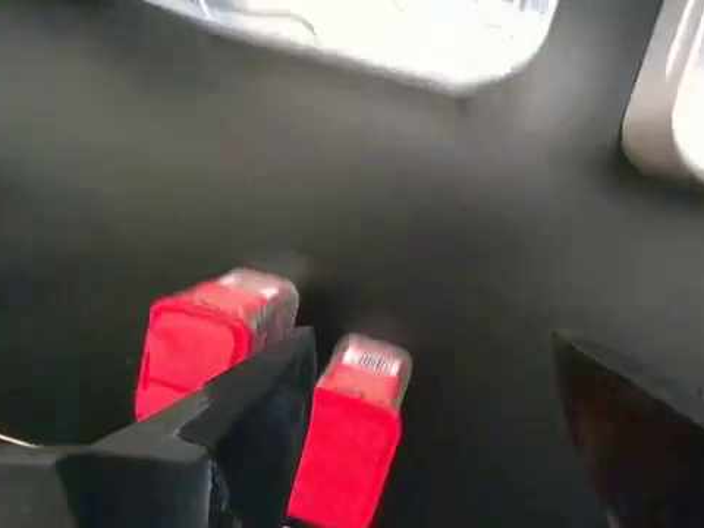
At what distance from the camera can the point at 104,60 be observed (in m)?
0.293

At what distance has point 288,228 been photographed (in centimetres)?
29.0

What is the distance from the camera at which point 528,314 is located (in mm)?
272

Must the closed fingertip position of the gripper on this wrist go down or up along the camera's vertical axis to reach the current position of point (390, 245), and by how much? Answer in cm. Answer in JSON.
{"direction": "up", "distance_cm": 3.0}

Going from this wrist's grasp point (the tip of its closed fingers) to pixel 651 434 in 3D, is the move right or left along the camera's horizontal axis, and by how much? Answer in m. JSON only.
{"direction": "right", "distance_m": 0.024}

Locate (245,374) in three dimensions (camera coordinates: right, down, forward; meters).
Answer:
(-0.017, 0.018, 0.081)

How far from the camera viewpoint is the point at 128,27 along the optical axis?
287 millimetres

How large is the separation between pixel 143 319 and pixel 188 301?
0.119 meters

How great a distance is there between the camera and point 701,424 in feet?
0.193

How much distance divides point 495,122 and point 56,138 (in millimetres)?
263

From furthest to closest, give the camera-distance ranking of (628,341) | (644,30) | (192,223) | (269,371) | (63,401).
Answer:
(63,401) → (192,223) → (628,341) → (644,30) → (269,371)

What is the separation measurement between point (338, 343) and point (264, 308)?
6.8 centimetres

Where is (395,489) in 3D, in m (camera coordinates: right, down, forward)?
(0.028, 0.145, 0.303)

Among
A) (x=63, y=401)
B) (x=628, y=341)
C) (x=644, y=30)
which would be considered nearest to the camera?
(x=644, y=30)

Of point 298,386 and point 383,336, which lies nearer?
point 298,386

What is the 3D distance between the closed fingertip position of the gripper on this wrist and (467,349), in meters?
0.184

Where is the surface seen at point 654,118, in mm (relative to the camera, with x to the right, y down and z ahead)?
(131, -63, 195)

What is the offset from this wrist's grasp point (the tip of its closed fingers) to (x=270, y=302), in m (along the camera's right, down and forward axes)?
(-0.061, 0.000, 0.134)

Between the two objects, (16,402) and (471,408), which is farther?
(16,402)

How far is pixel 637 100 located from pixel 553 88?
44 mm

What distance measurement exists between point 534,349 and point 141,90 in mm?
278

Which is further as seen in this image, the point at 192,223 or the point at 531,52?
the point at 192,223

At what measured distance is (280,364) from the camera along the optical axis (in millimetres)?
85

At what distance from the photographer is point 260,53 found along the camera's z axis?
276 millimetres

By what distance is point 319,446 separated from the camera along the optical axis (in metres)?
0.214

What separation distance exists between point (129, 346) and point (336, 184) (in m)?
0.172

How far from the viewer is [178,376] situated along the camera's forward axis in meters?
0.210
